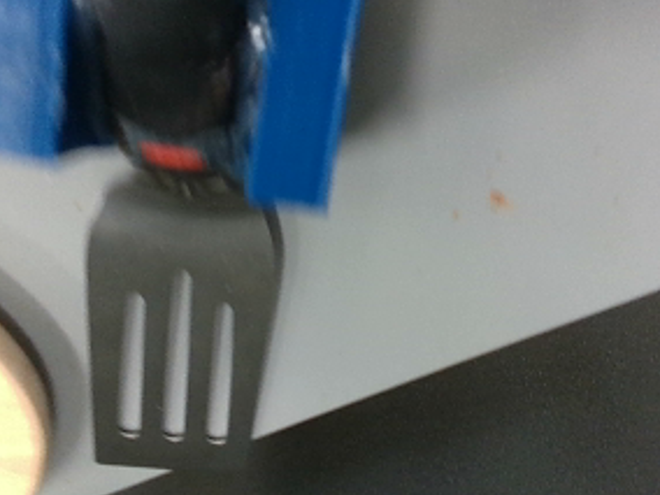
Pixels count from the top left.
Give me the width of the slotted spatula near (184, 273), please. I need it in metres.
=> 0.044 metres
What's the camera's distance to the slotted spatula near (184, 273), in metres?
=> 0.166 metres
